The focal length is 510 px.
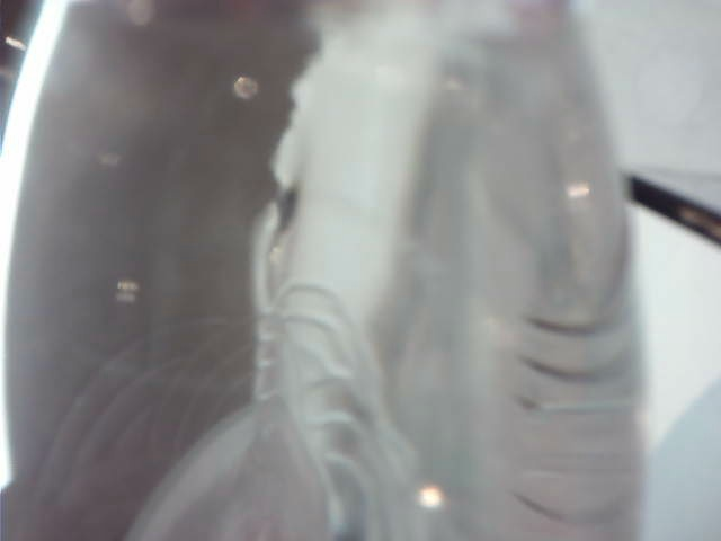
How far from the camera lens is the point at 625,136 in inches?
7.05

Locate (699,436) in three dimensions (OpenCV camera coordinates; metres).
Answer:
(0.097, 0.049, 0.151)

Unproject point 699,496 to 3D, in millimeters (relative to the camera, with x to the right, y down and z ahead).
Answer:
(97, 66, 150)

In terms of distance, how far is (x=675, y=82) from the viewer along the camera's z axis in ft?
0.526

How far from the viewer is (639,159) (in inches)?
6.82

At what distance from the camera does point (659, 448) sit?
6.48 inches

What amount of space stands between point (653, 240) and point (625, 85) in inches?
2.24

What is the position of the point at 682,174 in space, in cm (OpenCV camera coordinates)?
(9.6, -3.0, 15.8)

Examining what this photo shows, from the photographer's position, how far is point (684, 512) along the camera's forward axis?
155 mm

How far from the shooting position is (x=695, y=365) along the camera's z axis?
0.153 meters

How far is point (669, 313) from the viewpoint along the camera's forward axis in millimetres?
161

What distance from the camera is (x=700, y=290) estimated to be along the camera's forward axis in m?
0.152

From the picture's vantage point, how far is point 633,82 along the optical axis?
0.176 metres
